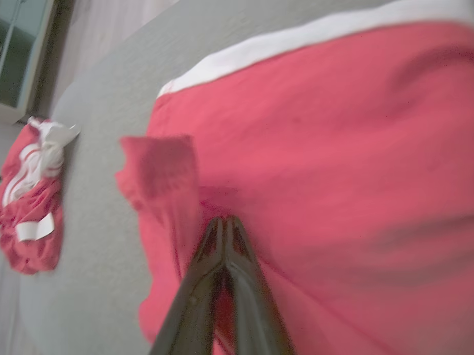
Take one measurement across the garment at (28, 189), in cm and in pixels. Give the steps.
Physical span ≈ 22.5 cm
Opposite edges: (17, 270), (39, 121)
Apparent span = √((39 - 17)² + (270 - 121)²) = 151 px
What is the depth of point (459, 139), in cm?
6.5
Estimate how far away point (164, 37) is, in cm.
24.5
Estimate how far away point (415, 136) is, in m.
0.071
